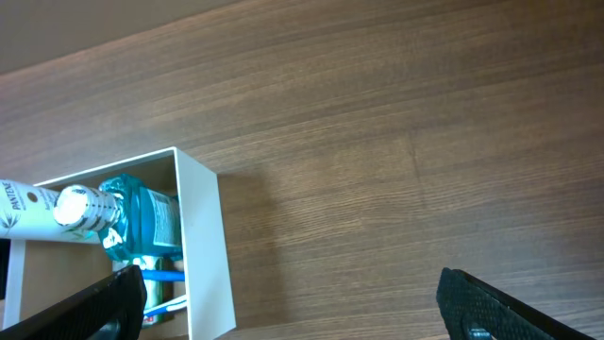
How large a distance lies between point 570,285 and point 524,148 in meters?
0.148

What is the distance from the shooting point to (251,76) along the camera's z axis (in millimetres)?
440

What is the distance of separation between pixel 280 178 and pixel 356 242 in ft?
0.391

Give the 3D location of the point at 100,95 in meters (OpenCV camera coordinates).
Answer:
(-0.311, -0.114, 0.476)

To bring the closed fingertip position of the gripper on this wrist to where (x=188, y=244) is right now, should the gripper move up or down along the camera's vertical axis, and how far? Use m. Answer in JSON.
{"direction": "down", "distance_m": 0.033}

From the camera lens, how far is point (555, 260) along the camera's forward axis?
1.028 ft

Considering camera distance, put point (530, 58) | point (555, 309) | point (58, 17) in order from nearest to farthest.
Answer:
point (555, 309) < point (530, 58) < point (58, 17)

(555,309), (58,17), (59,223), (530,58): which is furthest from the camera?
(58,17)

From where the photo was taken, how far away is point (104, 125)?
1.500ft

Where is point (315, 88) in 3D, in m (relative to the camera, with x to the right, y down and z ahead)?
(0.023, -0.110, 0.418)

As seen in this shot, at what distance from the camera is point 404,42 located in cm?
41.7

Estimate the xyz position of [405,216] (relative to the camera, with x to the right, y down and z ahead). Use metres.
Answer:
(0.121, 0.055, 0.350)

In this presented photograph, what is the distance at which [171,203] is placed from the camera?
321 mm

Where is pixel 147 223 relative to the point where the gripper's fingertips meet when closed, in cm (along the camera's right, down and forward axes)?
(-13.7, 1.4, 18.1)

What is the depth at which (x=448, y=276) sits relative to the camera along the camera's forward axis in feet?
0.300

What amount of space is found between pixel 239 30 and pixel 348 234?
34.4cm

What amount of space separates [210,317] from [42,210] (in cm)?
18.5

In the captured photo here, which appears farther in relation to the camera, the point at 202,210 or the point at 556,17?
the point at 556,17

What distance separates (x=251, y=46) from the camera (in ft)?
1.496

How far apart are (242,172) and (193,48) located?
22.4 cm

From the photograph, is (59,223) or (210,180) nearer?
(59,223)

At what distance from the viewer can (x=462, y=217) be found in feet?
1.114

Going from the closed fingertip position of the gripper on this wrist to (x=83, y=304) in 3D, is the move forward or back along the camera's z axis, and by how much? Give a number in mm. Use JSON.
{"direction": "back", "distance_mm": 28}

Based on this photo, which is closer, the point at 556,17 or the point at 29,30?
the point at 556,17

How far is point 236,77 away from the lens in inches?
17.48

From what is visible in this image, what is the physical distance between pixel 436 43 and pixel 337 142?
19.2 centimetres

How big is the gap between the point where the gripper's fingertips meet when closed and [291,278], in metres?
0.271
